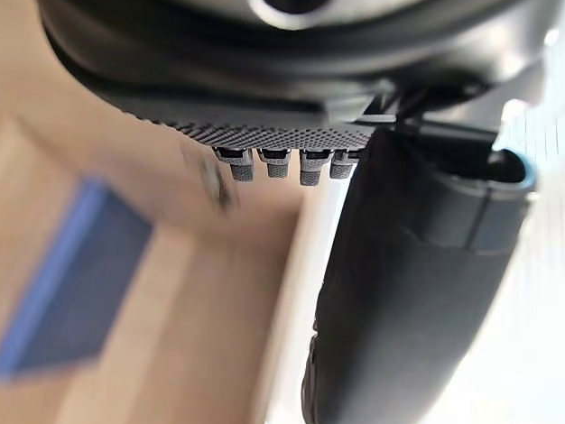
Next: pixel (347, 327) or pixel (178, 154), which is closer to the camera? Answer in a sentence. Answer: Pixel (347, 327) is in front.
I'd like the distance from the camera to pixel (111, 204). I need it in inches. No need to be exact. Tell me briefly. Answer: 19 in from the camera.
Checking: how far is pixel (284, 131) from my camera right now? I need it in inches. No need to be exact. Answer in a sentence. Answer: It's 3 in away.
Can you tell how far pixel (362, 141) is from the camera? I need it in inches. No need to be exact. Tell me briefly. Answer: Maybe 3 in.
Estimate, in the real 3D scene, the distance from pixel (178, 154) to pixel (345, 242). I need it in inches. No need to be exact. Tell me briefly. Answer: Somewhere around 11 in.
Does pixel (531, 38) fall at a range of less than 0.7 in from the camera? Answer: No
